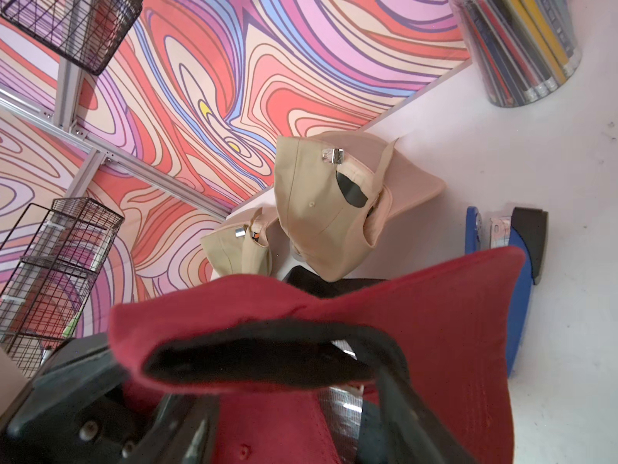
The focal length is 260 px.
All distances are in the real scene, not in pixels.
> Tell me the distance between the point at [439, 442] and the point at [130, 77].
27.1 inches.
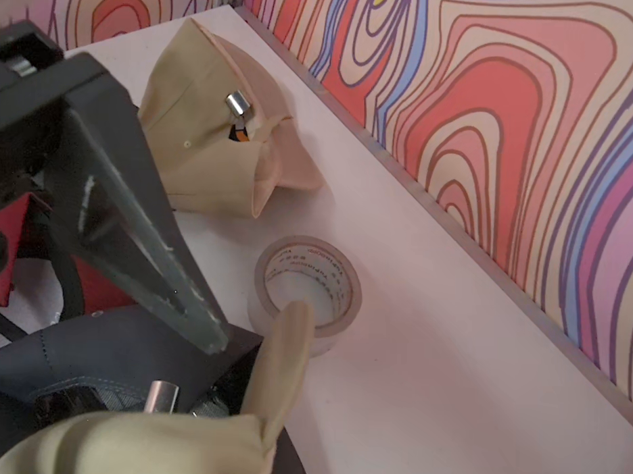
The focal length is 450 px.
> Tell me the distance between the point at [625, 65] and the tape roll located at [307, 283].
12.1 inches.
